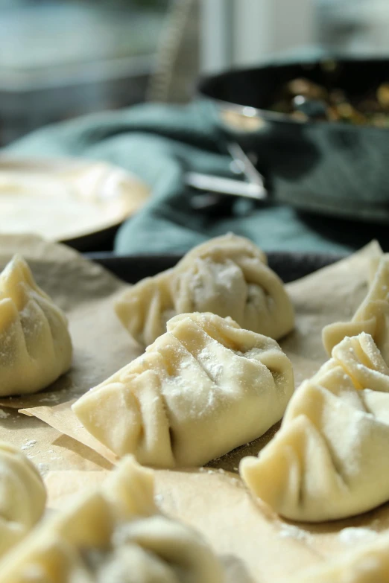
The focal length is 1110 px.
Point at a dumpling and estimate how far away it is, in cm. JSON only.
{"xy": [191, 393], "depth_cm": 46.9}
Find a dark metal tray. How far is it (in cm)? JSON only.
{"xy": [162, 263], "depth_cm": 60.9}
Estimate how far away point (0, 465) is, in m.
0.430
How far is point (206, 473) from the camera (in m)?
0.459
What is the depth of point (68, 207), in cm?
73.5
